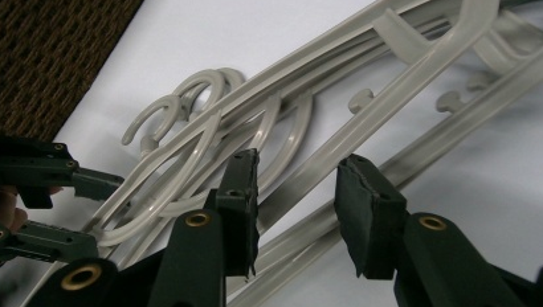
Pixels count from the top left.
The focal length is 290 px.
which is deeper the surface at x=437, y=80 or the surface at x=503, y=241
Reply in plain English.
Probably the surface at x=437, y=80.
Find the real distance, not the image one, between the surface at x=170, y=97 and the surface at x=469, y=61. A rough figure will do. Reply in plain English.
My estimate is 212 mm.
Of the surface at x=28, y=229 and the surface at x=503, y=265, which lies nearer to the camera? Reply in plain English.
the surface at x=503, y=265
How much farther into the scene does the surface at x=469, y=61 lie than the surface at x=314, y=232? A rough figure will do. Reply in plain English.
The surface at x=469, y=61 sits 30 mm further back.
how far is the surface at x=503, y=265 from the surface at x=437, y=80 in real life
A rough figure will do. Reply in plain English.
~93 mm
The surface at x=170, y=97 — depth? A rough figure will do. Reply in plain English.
About 246 mm from the camera.
